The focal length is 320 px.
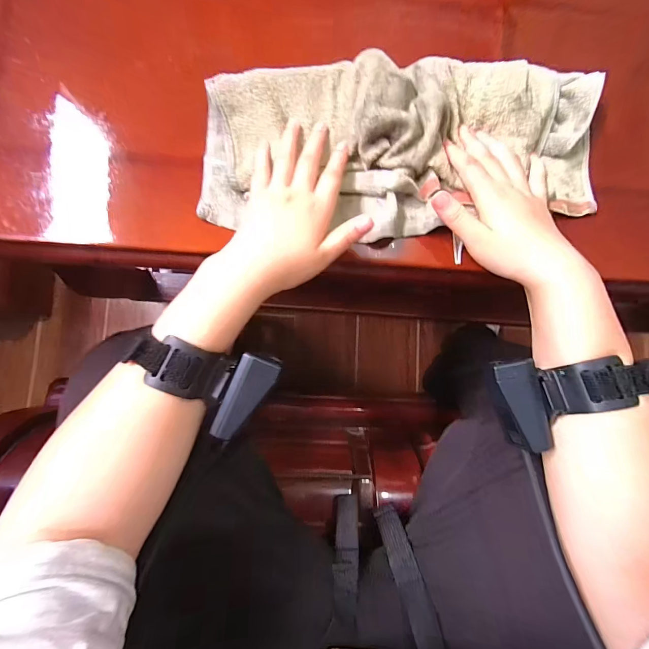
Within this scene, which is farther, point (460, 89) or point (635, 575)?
point (460, 89)

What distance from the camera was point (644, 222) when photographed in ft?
3.723

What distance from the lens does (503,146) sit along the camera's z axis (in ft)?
0.941

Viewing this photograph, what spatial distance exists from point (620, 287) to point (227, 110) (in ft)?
2.805

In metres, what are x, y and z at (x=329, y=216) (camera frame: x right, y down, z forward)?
(0.004, -0.089, 0.265)

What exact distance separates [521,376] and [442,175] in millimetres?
184

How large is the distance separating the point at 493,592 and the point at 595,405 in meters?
0.186

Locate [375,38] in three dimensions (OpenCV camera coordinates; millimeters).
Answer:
(53, -298, 335)

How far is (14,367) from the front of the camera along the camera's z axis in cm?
70.2

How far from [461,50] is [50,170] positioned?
0.426m

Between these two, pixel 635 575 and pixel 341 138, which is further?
pixel 341 138

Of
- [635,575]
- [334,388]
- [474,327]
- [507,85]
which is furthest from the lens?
[334,388]

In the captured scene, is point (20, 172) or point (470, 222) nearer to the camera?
point (470, 222)

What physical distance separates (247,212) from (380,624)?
37.9 cm

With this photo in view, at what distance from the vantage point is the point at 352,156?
11.42 inches

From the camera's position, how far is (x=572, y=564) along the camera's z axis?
234 mm

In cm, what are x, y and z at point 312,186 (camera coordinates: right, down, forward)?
(-1.0, -11.5, 26.8)

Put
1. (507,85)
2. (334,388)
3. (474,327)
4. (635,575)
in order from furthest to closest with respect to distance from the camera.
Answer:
(334,388)
(474,327)
(507,85)
(635,575)

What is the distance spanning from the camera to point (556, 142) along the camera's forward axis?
0.971 feet

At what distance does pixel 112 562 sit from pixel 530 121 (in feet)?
1.502

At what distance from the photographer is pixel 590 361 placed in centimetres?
22.8

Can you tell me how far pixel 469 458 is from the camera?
0.359 m

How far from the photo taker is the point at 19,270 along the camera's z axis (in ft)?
1.972
